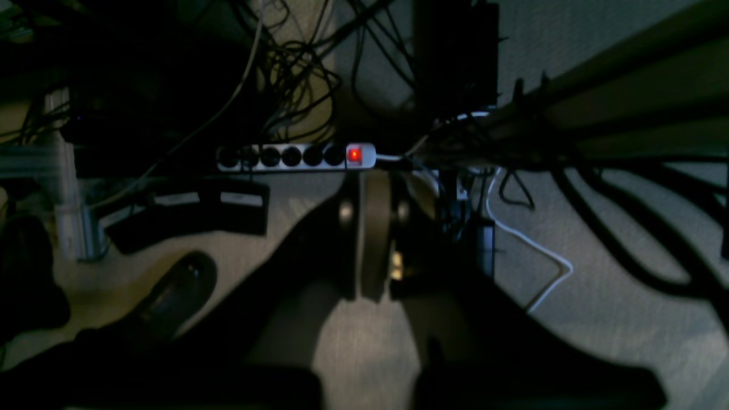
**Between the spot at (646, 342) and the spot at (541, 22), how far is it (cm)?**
I'd say 37.7 centimetres.

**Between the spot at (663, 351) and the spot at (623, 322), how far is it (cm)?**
I'd say 6.0 centimetres.

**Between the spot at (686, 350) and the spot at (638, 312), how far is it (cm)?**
I'd say 7.6 centimetres.

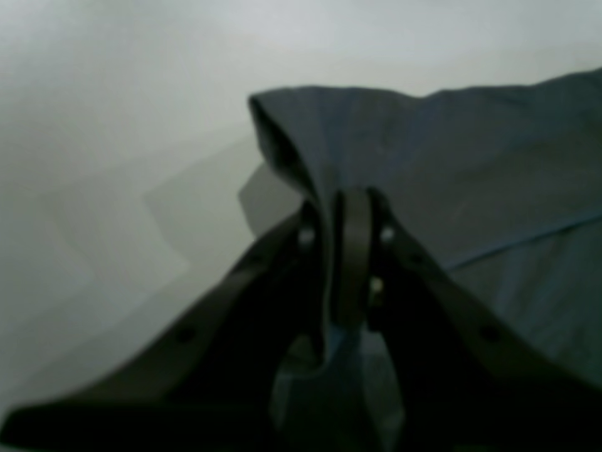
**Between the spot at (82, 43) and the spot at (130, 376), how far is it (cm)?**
I'd say 12.0 centimetres.

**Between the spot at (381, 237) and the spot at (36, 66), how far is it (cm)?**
I'd say 13.0 centimetres.

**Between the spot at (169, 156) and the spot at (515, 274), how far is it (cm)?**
I'd say 15.5 centimetres.

